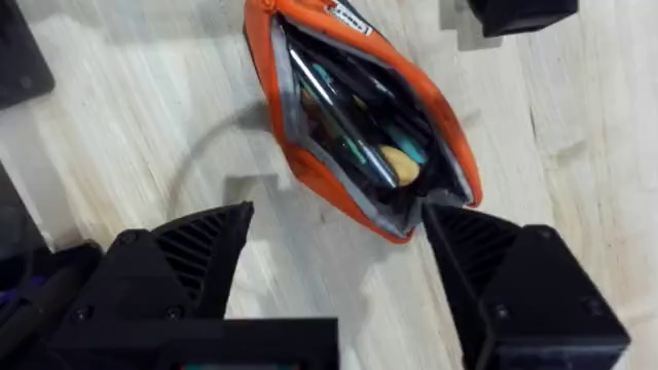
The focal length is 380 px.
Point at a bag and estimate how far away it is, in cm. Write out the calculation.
Position in the image: (307, 169)
Edges: (279, 144), (424, 72)
Size in pixels = sqrt((424 - 279)**2 + (144 - 72)**2) = 162 px
Real size ~ 10.9 cm
Distance = focal length * real size / size in pixels = 380 * 10.9 / 162 = 25.6 cm
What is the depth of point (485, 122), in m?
0.341
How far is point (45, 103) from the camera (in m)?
0.309
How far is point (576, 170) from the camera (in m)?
0.357
